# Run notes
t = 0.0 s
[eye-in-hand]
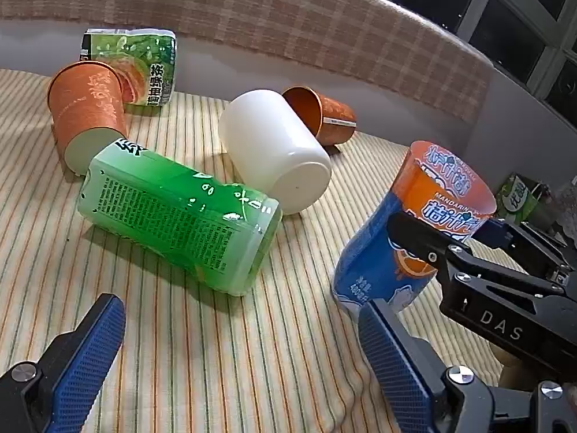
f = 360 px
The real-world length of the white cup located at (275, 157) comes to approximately 4 inches.
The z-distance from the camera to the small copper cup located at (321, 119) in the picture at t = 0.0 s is 14 inches.
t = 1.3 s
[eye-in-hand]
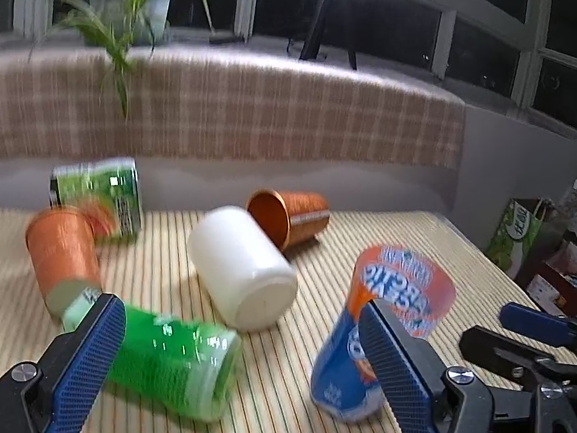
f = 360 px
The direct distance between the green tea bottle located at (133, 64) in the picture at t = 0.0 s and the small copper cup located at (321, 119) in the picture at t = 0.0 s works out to 8 inches.
